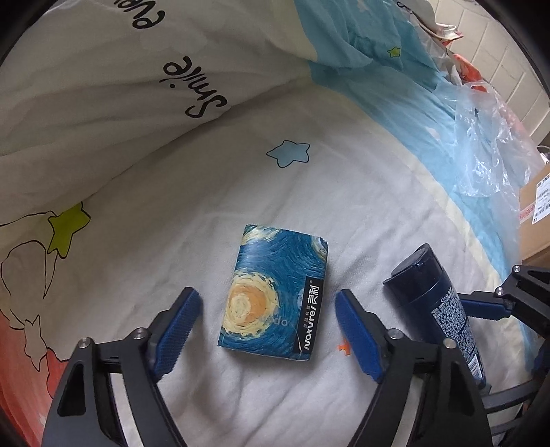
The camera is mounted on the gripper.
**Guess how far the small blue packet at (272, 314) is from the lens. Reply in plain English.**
The distance from the camera to the small blue packet at (272, 314) is 90 millimeters.

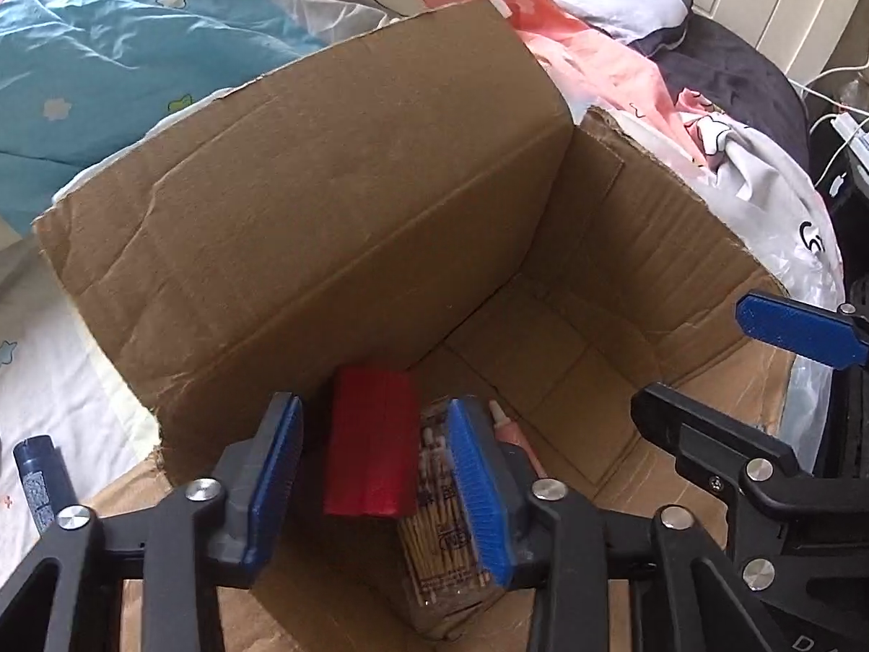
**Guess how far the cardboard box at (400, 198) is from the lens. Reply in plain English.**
The distance from the camera to the cardboard box at (400, 198) is 164 millimeters.

